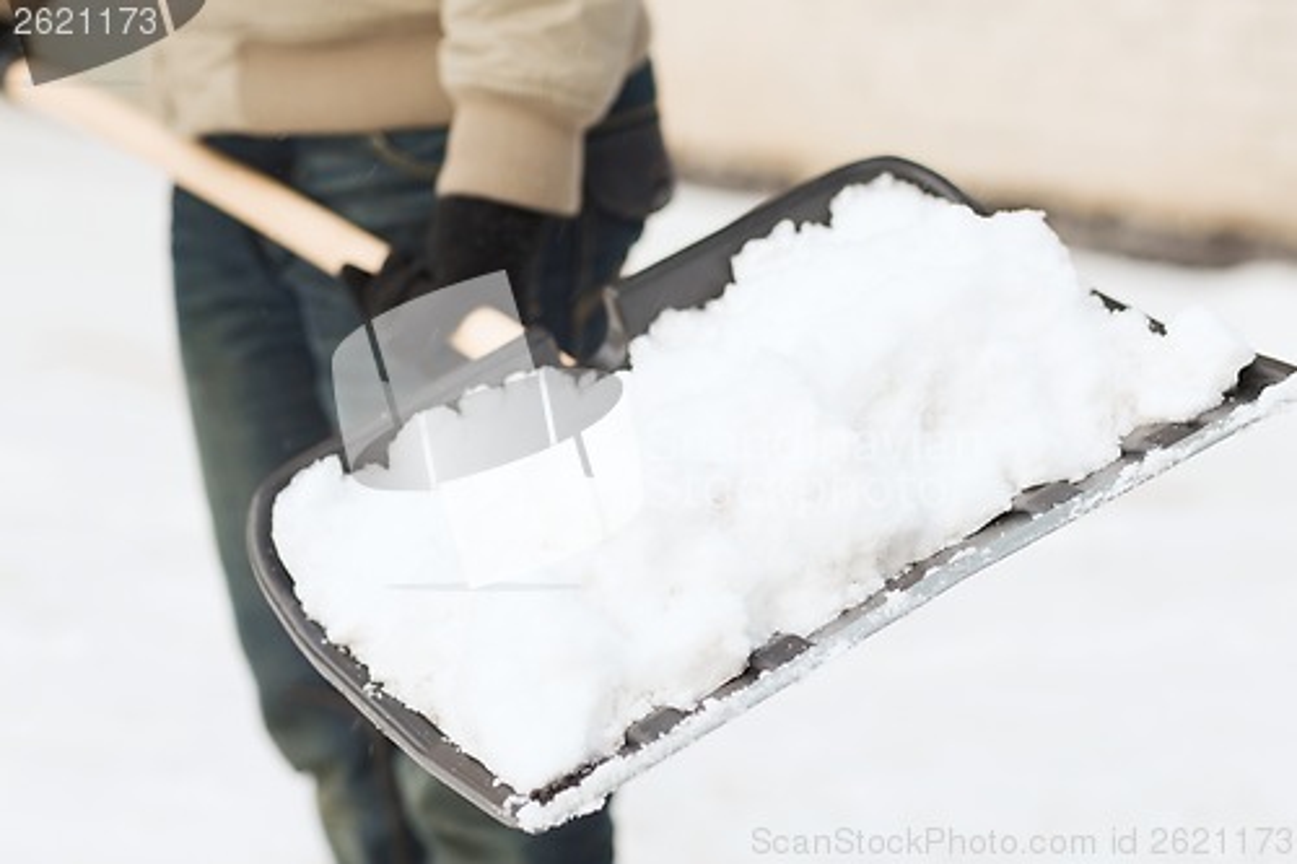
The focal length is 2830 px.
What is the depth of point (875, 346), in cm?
160.4
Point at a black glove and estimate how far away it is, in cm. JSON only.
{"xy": [463, 255], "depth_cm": 179.2}
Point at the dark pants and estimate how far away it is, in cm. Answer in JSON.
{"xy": [289, 413], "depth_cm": 196.2}
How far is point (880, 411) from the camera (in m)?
1.602
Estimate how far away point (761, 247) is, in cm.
173.5
